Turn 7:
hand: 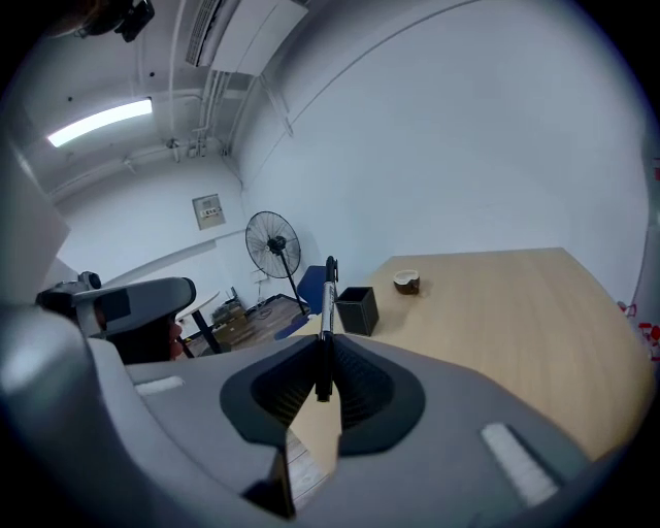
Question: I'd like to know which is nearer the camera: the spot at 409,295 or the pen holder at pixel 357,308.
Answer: the pen holder at pixel 357,308

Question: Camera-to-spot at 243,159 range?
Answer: about 2.18 m

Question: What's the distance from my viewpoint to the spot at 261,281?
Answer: about 2.85 m

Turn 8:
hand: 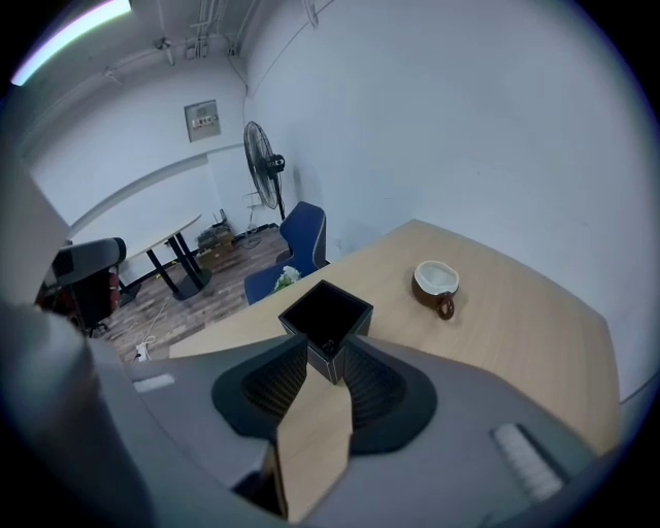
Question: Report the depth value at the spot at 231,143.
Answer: about 1.82 m

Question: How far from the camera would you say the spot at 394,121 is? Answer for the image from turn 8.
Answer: about 0.54 m

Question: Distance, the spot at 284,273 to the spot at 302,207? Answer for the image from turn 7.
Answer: about 0.82 m

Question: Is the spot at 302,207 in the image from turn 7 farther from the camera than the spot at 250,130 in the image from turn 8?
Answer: yes

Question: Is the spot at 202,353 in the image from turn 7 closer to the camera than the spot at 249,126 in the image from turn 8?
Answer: no

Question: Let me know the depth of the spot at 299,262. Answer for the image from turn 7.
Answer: about 1.99 m

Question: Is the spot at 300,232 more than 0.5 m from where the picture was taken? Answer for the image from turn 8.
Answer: yes

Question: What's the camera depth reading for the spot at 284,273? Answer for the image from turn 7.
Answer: about 1.86 m

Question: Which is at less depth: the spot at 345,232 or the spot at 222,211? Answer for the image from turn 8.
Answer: the spot at 345,232

